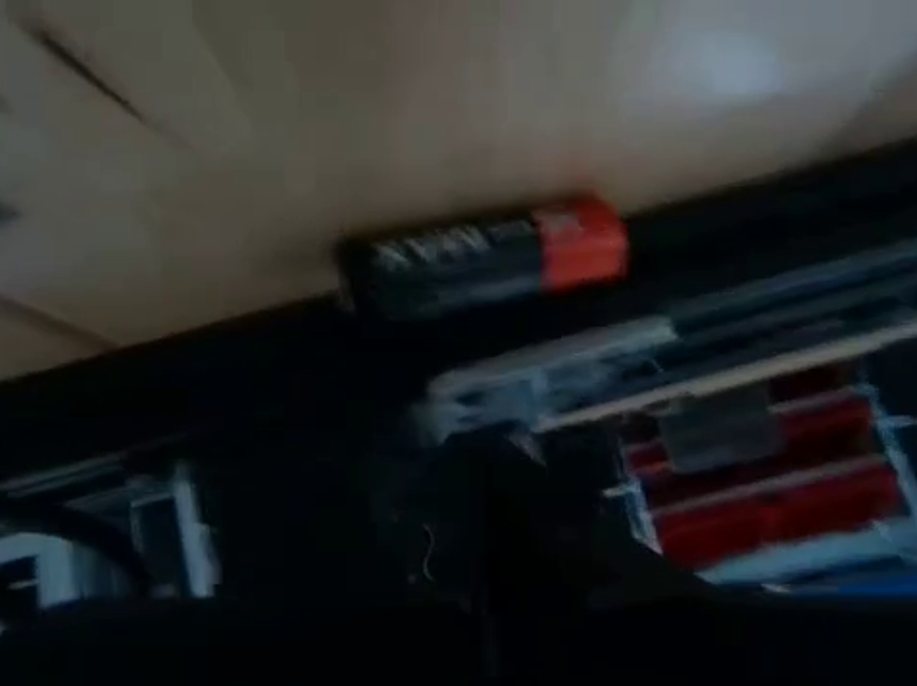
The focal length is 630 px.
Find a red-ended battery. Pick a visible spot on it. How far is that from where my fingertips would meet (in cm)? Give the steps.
Where the fingertips would meet: pixel (473, 455), depth ≈ 10.9 cm
Red-ended battery: pixel (435, 269), depth ≈ 10.3 cm
Forward = object depth − fingertip depth = 10.3 − 10.9 = -0.6 cm
Right of the fingertips ≈ -0.7 cm
Down from the fingertips ≈ -3.1 cm
Distance = √(forward² + right² + down²) = √((-0.6)² + (-0.7)² + (-3.1)²) = 3.2 cm
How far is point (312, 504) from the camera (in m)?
0.111
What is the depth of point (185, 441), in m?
0.120
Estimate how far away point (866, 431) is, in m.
3.145
